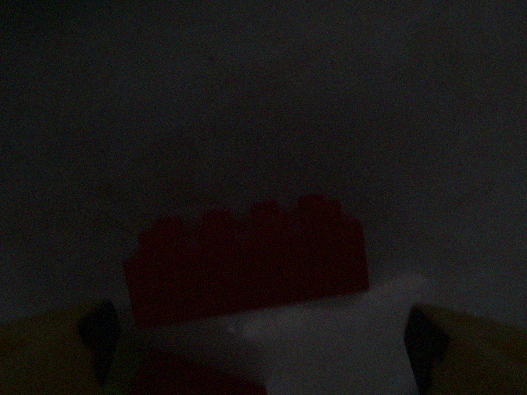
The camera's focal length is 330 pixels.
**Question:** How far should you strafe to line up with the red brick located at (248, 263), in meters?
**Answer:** 0.003 left

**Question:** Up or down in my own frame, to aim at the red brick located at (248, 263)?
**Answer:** up

